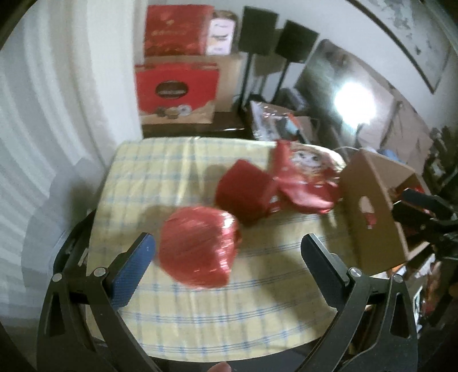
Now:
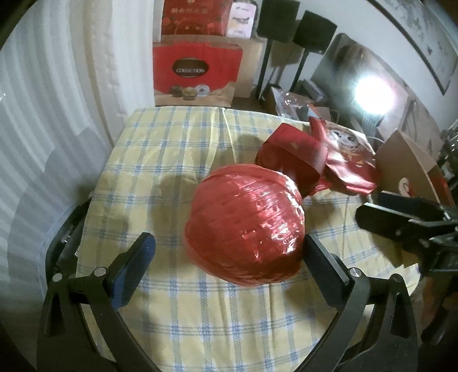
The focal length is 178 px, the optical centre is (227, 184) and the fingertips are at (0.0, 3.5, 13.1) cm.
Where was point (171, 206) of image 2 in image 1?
[152, 230]
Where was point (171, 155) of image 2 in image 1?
[151, 187]
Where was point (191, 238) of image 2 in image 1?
[161, 260]
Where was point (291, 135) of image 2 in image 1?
[244, 171]
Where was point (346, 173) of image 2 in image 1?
[302, 196]
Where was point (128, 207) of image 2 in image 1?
[121, 231]
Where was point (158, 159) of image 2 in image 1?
[142, 191]
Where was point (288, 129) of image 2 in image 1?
[241, 166]
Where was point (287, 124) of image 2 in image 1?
[243, 159]
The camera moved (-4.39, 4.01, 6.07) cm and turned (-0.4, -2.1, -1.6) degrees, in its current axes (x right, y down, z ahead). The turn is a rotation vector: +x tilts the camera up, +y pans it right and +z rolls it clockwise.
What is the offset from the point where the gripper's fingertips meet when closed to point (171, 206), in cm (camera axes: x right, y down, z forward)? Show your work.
Match in image 1: (152, 230)
Lens distortion: too large to triangulate
Depth by eye ≈ 19.4 cm
Right of the camera ≈ -6.4 cm
Down from the camera ≈ 2.4 cm
From the fingertips = (right, down, depth) - fingertips = (-6.4, 2.4, 19.4) - (0.0, 3.5, 13.1) = (-6.4, -1.1, 6.3) cm
Between the fingers? no
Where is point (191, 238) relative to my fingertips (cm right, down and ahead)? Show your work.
Match in image 1: (161, 260)
Lens distortion: too large to triangulate
Depth by eye ≈ 11.4 cm
Right of the camera ≈ -2.4 cm
Down from the camera ≈ 3.6 cm
From the fingertips = (right, down, depth) - fingertips = (-2.4, 3.6, 11.4) - (0.0, 3.5, 13.1) = (-2.4, 0.1, -1.7) cm
Between the fingers? maybe
